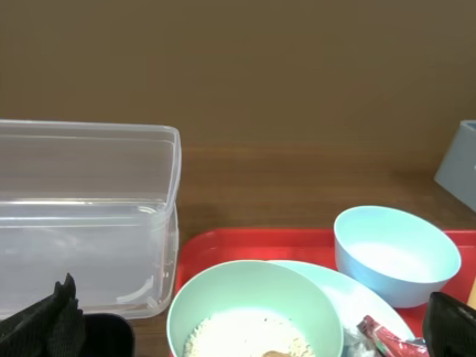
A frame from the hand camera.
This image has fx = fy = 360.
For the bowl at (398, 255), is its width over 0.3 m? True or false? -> false
